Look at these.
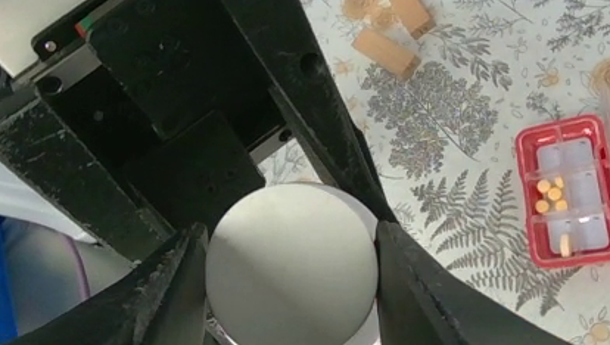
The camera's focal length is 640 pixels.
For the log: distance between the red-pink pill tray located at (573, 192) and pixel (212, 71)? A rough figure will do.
Around 372 mm
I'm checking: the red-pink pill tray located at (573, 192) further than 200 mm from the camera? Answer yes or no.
Yes
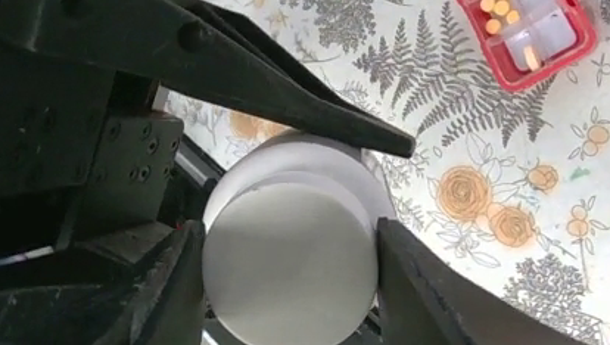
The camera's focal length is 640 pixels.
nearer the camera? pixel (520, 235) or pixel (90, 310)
Pixel (90, 310)
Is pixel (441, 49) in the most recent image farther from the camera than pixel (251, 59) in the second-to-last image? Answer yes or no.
Yes
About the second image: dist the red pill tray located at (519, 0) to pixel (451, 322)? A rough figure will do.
Around 386 mm
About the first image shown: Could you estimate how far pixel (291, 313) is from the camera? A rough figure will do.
Around 137 mm
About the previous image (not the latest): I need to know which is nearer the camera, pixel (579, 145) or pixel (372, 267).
Pixel (372, 267)
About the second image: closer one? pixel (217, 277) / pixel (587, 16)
Pixel (217, 277)
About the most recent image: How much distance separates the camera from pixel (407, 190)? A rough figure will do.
Around 485 mm
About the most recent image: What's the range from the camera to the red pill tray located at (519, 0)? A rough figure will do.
Around 426 mm
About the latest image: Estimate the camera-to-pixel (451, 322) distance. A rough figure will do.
Around 86 mm
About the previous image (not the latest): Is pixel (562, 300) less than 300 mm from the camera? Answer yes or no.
No
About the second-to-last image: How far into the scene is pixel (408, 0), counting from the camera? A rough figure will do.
Around 630 mm
